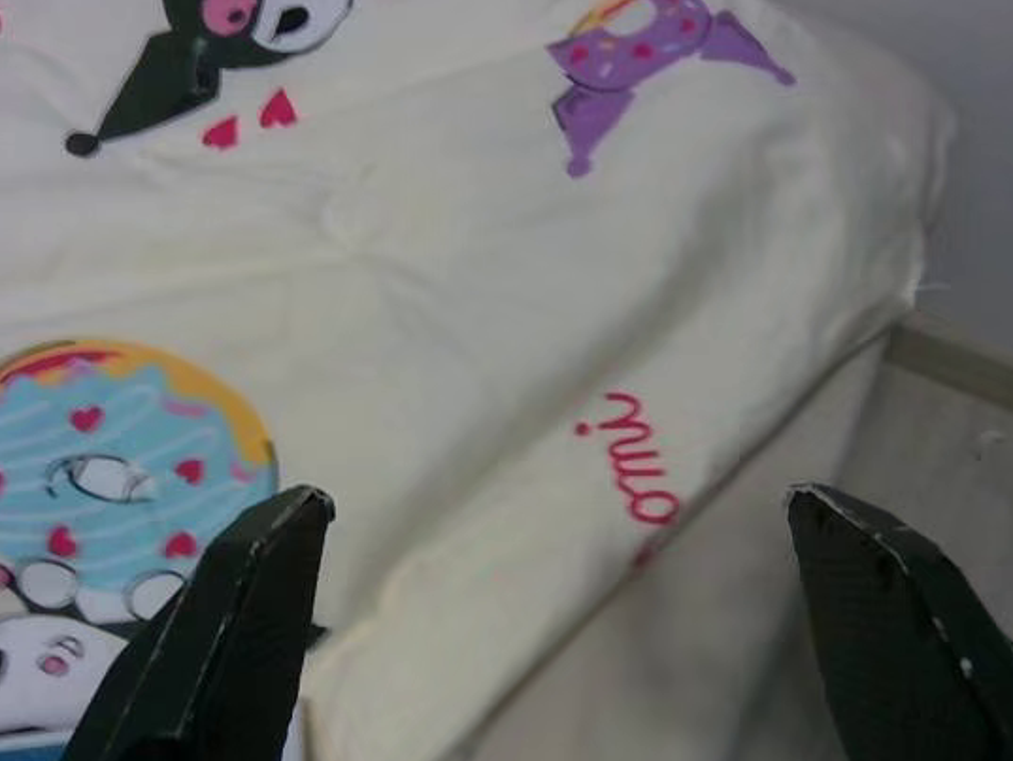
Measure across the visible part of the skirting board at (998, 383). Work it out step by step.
Actual size ≈ 5.6 cm
Edge pixels: (992, 401), (1010, 355)
Size in the image = √((1010 − 992)² + (401 − 355)²) = 49 px
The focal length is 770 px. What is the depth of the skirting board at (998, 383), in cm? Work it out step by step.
Distance from the camera = focal length × actual size ÷ size in the image = 770 × 5.6 ÷ 49 = 88.0 cm
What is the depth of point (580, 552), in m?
0.330
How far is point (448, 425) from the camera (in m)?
0.331
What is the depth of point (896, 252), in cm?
39.9
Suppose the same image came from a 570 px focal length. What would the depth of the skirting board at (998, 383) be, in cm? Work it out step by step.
Distance from the camera = focal length × actual size ÷ size in the image = 570 × 5.6 ÷ 49 = 65.1 cm
